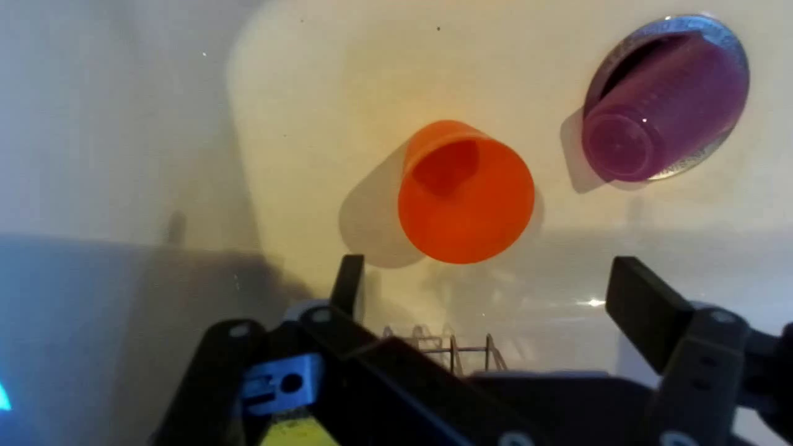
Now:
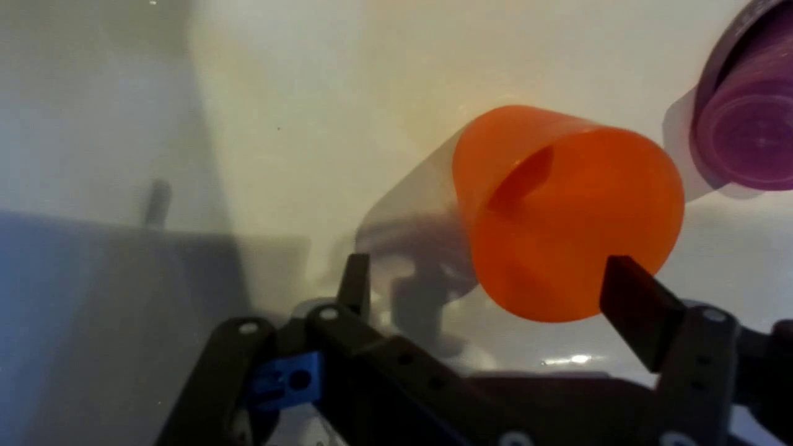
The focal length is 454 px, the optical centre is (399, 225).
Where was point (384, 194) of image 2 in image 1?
[357, 184]
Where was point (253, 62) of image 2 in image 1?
[263, 91]
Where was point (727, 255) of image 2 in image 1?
[624, 234]
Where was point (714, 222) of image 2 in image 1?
[609, 208]
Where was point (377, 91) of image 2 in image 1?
[349, 111]
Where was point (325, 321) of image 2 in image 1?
on the gripper
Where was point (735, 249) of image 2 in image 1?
[629, 229]
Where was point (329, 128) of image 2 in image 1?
[317, 136]
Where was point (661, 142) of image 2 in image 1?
[555, 149]
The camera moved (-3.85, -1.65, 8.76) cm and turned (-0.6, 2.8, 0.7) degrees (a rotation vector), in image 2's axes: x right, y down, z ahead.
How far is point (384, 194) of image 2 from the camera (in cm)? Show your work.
Match in image 1: (357, 184)
Lens distortion: small
With the camera's turn undone = (357, 184) rotated by (0.6, -2.8, -0.7) degrees = (334, 180)
Disparity in x = 334 − 384 = -50 px
Pixels from centre = 334 − 399 = -65 px
Depth = (focal length × move right − pixels from centre × move ahead) ÷ disparity = (454 × (-3.85) − (-65) × 8.76) ÷ (-50) = (-1747.9 − (-569.4)) ÷ (-50) = -1178.5 ÷ (-50) = 23.6 cm
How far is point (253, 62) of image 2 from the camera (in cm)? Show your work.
Match in image 1: (263, 91)
Lens distortion: small
With the camera's turn undone = (263, 91) rotated by (0.6, -2.8, -0.7) degrees = (236, 85)
Disparity in y = 85 − 62 = 23 px
Pixels from centre = 85 − 225 = -140 px
Depth = (focal length × move down − pixels from centre × move ahead) ÷ disparity = (454 × (-1.65) − (-140) × 8.76) ÷ 23 = (-749.1 − (-1226.4)) ÷ 23 = 477.3 ÷ 23 = 20.8 cm
